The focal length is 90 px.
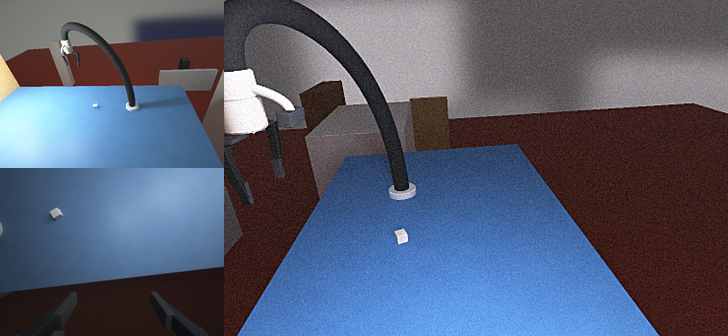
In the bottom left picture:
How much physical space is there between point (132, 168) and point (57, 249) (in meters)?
0.41

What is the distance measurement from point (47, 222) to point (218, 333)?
2.48 m

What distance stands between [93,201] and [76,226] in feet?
0.37

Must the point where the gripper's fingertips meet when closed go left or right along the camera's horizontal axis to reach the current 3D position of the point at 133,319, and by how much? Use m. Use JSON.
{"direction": "right", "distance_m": 0.308}

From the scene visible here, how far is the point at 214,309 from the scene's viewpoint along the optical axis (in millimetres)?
1348

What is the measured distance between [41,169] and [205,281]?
6.366 ft

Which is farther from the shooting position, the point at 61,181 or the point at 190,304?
the point at 190,304

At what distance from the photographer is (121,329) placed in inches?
55.36

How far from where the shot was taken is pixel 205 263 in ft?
1.23

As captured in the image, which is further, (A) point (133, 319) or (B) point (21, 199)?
(A) point (133, 319)

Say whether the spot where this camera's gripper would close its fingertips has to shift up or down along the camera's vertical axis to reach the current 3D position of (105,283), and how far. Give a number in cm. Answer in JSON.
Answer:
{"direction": "down", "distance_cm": 37.3}

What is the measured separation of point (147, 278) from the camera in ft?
4.26

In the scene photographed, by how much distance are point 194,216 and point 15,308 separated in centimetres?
222.1

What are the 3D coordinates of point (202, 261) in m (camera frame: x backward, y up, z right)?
(-0.375, -0.040, 0.359)

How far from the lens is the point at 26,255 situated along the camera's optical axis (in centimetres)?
38.0

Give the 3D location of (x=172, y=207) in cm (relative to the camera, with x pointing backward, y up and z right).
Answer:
(-34.9, 16.5, 22.3)

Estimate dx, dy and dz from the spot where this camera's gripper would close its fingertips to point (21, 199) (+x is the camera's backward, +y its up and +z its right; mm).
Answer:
(-230, 255, -340)

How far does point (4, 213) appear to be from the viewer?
359mm

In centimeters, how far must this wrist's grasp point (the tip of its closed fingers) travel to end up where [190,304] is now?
179.4

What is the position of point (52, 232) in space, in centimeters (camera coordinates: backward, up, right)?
(-36.6, 7.5, -23.0)

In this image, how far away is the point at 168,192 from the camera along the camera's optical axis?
0.34m

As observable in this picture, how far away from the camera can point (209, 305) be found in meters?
1.34

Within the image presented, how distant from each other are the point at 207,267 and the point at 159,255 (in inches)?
7.89

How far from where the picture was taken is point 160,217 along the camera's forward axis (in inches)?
13.96
